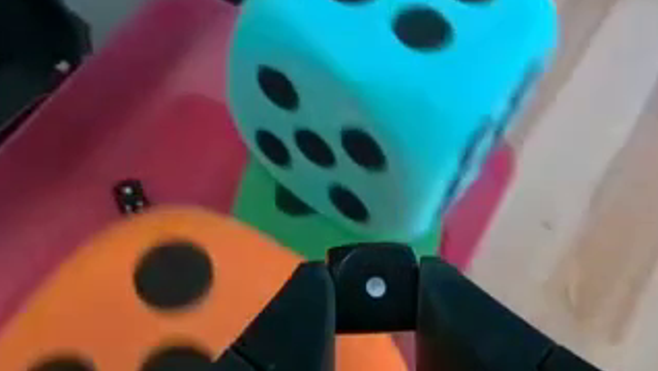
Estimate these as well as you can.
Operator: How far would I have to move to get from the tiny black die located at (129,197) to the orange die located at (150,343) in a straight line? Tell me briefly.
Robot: 19.8 centimeters or so.
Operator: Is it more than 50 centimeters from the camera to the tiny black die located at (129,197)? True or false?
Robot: False.
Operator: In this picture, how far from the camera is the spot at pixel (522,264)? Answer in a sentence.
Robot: It's about 33.3 centimeters away.
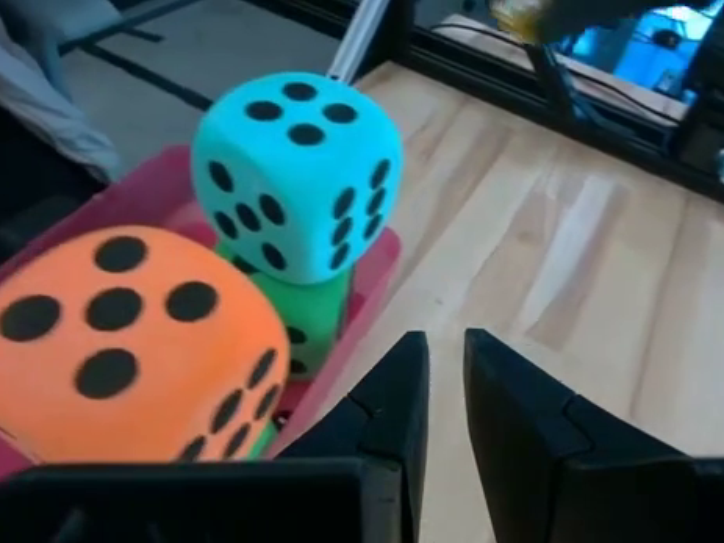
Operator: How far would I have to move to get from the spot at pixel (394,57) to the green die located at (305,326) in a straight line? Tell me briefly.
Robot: 43.9 centimeters or so.
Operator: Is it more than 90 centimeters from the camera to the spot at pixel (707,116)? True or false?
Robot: False.
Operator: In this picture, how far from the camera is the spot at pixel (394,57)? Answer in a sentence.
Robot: It's about 60.7 centimeters away.
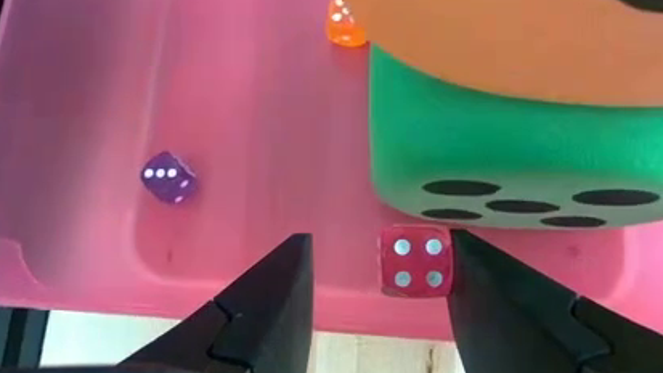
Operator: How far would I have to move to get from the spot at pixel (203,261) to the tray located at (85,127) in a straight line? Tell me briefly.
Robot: 5.9 centimeters or so.
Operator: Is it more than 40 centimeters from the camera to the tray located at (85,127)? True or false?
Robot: False.
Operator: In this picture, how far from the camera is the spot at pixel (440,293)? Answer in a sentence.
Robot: It's about 10.3 centimeters away.
